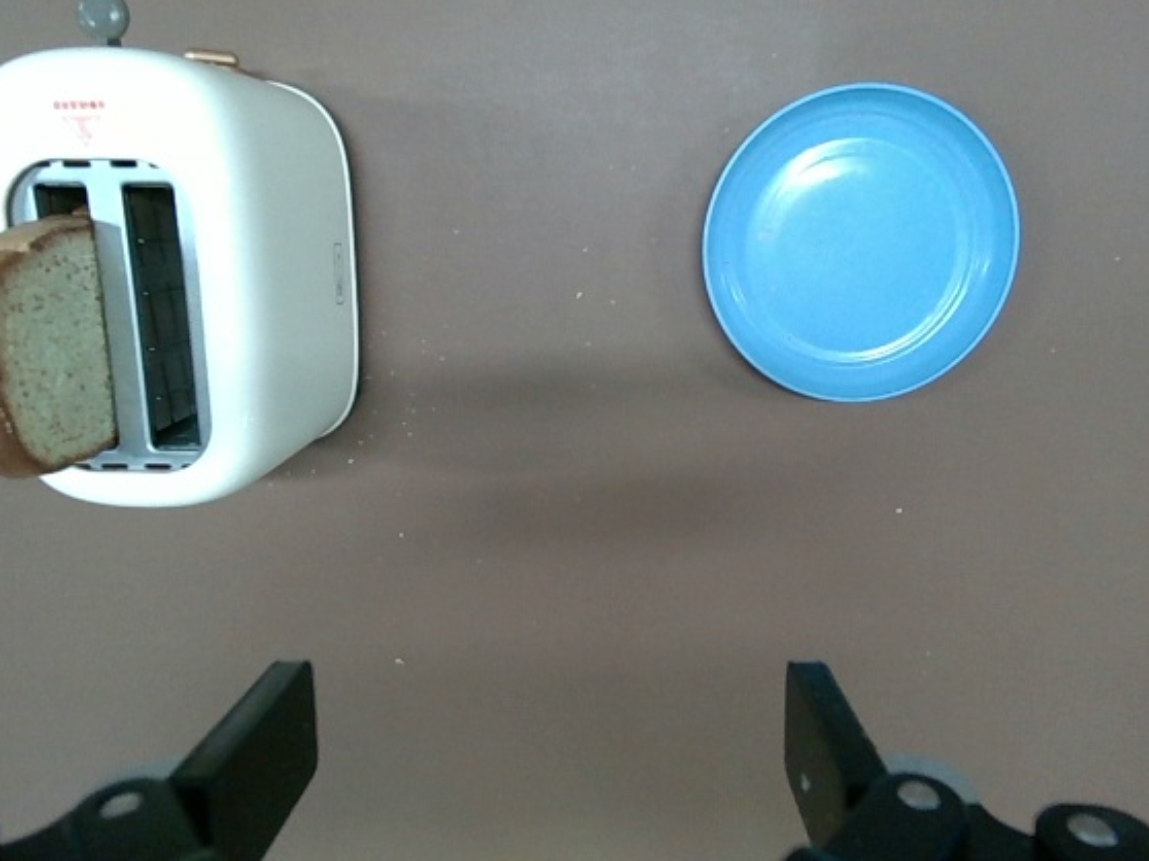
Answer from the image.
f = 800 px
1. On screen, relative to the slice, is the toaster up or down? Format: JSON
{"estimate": "up"}
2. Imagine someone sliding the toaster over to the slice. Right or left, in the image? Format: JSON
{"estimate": "left"}
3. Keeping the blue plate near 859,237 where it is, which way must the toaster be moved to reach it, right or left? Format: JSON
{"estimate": "right"}
